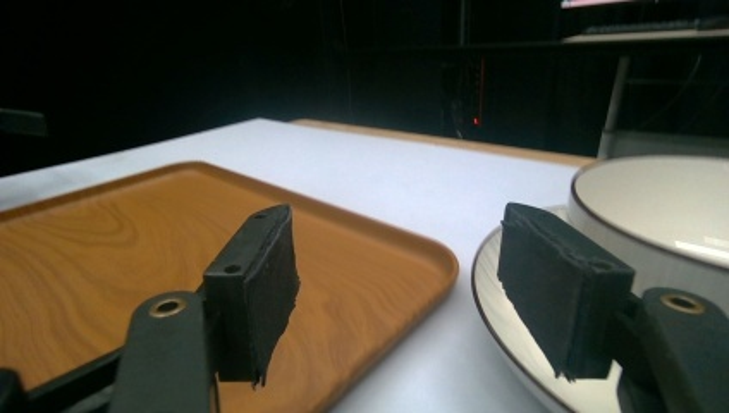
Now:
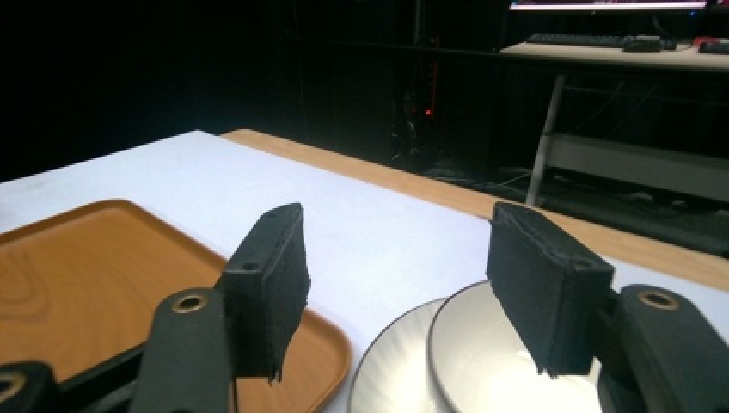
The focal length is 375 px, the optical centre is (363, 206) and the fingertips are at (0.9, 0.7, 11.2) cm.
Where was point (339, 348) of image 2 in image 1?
[439, 260]
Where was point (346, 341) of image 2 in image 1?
[448, 251]
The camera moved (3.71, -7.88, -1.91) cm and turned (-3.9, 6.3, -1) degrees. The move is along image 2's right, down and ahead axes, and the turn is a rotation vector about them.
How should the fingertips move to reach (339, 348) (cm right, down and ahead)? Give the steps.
Match in image 1: (439, 260)
Lens distortion: small
Without the rotation = (439, 260) rotated by (3.9, -6.3, 1) degrees = (396, 234)
Shift in y = 234 − 348 = -114 px
Pixels from centre = 234 − 206 = 28 px
Depth = (focal length × move down − pixels from centre × move ahead) ÷ shift = (375 × (-7.88) − 28 × (-1.91)) ÷ (-114) = (-2955 − (-53.48)) ÷ (-114) = -2901.52 ÷ (-114) = 25.5 cm
Right of the camera = (x − centre x) × depth ÷ focal length = (339 − 363) × 25.5 ÷ 375 = -1.6 cm
Down from the camera = (y − centre y) × depth ÷ focal length = (348 − 206) × 25.5 ÷ 375 = 9.7 cm
Offset = (right, down, depth) − fingertips = (-1.6, 9.7, 25.5) − (0.9, 0.7, 11.2) = (-2.5, 9.0, 14.3) cm
Is that point where the fingertips would close? no
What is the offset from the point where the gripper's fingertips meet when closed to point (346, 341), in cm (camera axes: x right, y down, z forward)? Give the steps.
Match in image 1: (448, 251)
Lens distortion: small
Without the rotation = (448, 251) rotated by (3.9, -6.3, 1) degrees = (405, 226)
Shift in y = 226 − 341 = -115 px
Pixels from centre = 226 − 206 = 20 px
Depth = (focal length × move down − pixels from centre × move ahead) ÷ shift = (375 × (-7.88) − 20 × (-1.91)) ÷ (-115) = (-2955 − (-38.2)) ÷ (-115) = -2916.8 ÷ (-115) = 25.4 cm
Right of the camera = (x − centre x) × depth ÷ focal length = (346 − 363) × 25.4 ÷ 375 = -1.2 cm
Down from the camera = (y − centre y) × depth ÷ focal length = (341 − 206) × 25.4 ÷ 375 = 9.1 cm
Offset = (right, down, depth) − fingertips = (-1.2, 9.1, 25.4) − (0.9, 0.7, 11.2) = (-2.1, 8.4, 14.2) cm
Is that point where the fingertips would close? no
